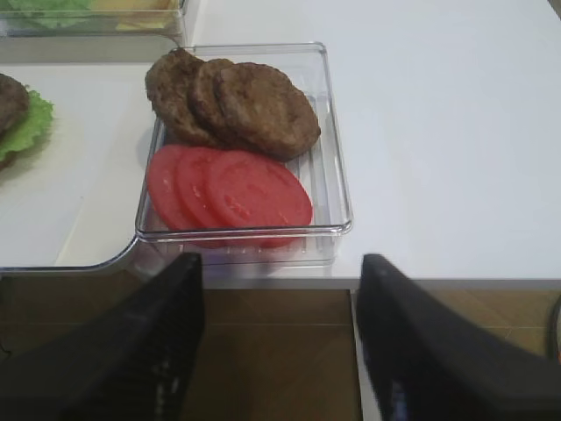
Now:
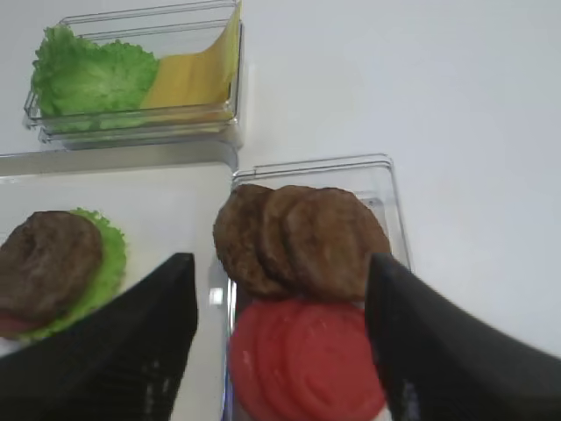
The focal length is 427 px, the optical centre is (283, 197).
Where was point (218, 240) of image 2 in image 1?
[149, 80]
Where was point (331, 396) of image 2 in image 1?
[249, 216]
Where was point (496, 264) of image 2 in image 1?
[413, 146]
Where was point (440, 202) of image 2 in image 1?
[366, 101]
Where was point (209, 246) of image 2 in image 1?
[141, 125]
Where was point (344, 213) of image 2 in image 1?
[277, 86]
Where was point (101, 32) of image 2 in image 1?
out of view
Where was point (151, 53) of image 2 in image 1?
out of view
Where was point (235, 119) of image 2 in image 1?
[180, 13]
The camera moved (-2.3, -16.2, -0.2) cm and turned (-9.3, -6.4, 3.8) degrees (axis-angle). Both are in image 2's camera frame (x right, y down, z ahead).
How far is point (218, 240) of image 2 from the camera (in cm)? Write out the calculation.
Match in image 1: (149, 80)
Lens distortion: small
Without the rotation = (149, 80) rotated by (9.3, 6.4, -3.8) degrees = (184, 14)
Shift in y = 14 - 240 = -226 px
Pixels from centre = 14 - 197 = -183 px
Depth = (focal length * move down - pixels from centre * move ahead) / shift = (427 * (-16.2) - (-183) * (-0.2)) / (-226) = (-6917.4 - 36.6) / (-226) = -6954 / (-226) = 30.8 cm
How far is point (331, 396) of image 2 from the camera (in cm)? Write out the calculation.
Match in image 1: (249, 216)
Lens distortion: small
Without the rotation = (249, 216) rotated by (9.3, 6.4, -3.8) degrees = (296, 147)
Shift in y = 147 - 396 = -249 px
Pixels from centre = 147 - 197 = -50 px
Depth = (focal length * move down - pixels from centre * move ahead) / shift = (427 * (-16.2) - (-50) * (-0.2)) / (-249) = (-6917.4 - 10) / (-249) = -6927.4 / (-249) = 27.8 cm
